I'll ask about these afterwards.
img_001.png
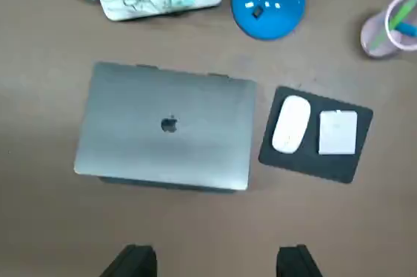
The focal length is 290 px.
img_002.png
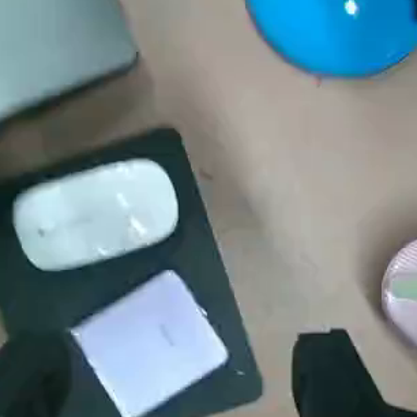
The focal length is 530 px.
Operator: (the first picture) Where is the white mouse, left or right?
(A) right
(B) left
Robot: (A) right
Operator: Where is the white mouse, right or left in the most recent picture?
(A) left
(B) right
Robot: (A) left
